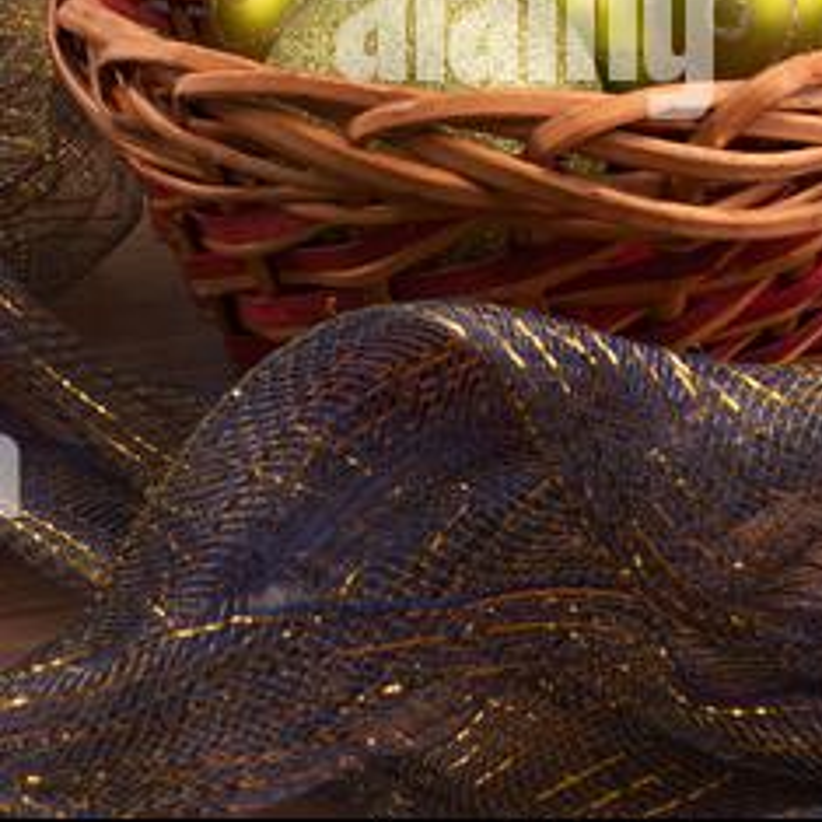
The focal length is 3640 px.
i need the depth for the christmas ornament seen at (435,29)
[A] 0.510 meters
[B] 0.908 meters
[C] 0.286 meters
B
